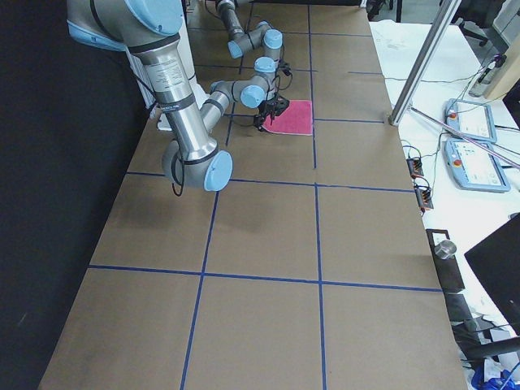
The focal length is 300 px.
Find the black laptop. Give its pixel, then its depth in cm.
(496, 261), 88.0 cm
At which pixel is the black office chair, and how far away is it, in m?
(483, 13), 2.971 m
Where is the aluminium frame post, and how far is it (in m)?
(443, 29), 1.049 m
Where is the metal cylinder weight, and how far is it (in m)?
(444, 249), 1.076 m
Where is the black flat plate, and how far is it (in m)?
(448, 270), 1.066 m
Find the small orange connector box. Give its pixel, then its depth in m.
(414, 164), 1.380 m
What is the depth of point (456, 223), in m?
1.251
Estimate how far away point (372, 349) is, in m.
0.890
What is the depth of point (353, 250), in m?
1.070
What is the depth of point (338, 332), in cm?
91.4
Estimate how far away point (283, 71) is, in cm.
140.9
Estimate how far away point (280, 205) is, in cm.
118.0
